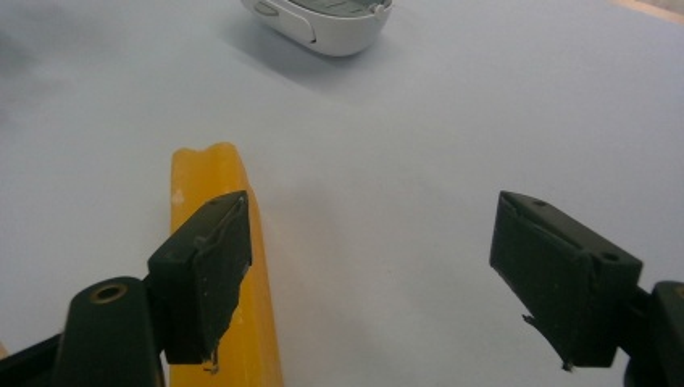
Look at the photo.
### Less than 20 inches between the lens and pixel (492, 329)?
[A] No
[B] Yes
B

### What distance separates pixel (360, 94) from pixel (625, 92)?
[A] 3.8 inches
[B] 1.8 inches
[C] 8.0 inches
C

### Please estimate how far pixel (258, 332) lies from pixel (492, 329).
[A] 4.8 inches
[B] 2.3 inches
A

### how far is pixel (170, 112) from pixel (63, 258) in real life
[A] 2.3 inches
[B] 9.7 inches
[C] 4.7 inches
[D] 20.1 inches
C

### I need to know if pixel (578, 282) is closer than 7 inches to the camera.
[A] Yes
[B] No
A

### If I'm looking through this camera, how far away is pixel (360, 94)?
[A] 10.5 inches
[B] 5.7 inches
A

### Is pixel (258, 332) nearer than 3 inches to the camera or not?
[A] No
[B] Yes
A

